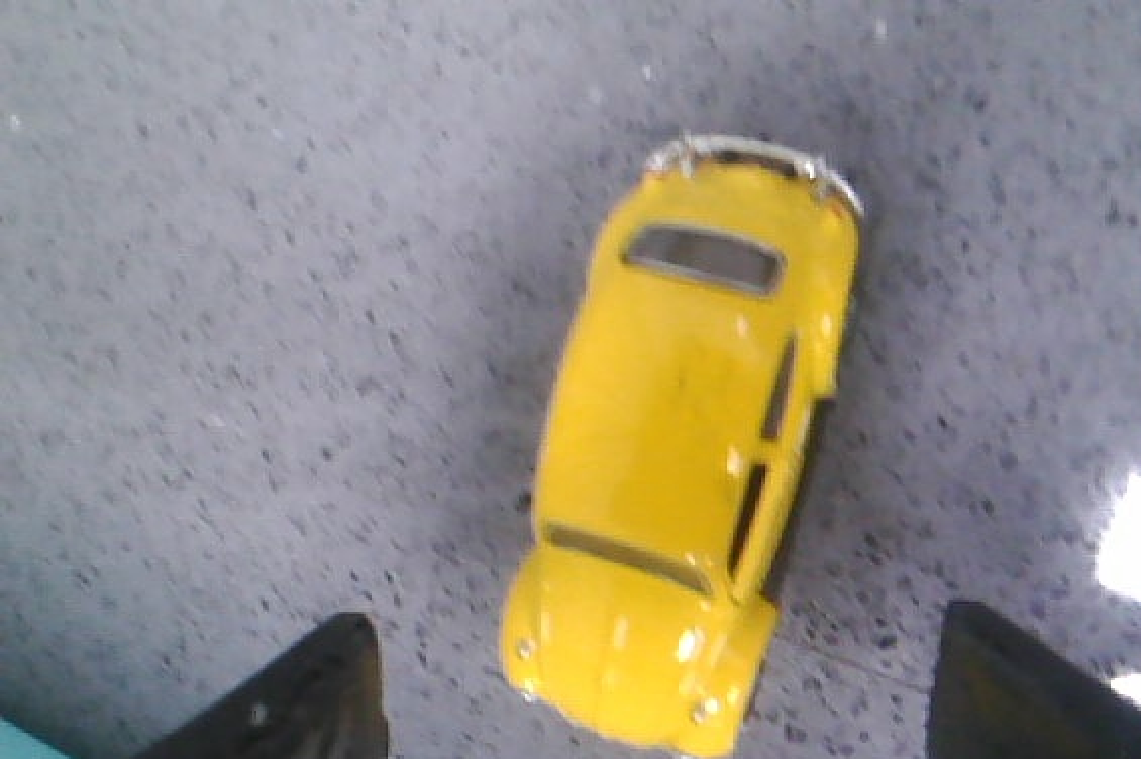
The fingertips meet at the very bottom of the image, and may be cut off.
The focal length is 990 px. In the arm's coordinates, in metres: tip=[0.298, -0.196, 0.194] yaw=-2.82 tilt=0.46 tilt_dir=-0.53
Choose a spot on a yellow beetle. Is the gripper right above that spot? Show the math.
Yellow beetle: at (701, 352)
Where the gripper would land: (733, 641)
Offset right in the image ≈ -0.003 m
Offset up in the image ≈ 0.046 m
Image right, in the arm's axes = (cos(yaw), sin(yaw)) = (cos(-2.82), sin(-2.82)) = (-0.949, -0.316)
Image up, in the arm's axes = (-sin(yaw), cos(yaw)) = (0.316, -0.949)
Move = offset right × image right + offset up × image up = -0.003 × (-0.949, -0.316) + 0.046 × (0.316, -0.949) = (0.017, -0.043) m
Goal = tip + move = (0.298, -0.196) + (0.017, -0.043) = (0.315, -0.239) m
Length of the move = √(0.017² + (-0.043)²) = 0.046 m
Lined up (within 0.02 m)? 0.046 ≥ 0.02, so no
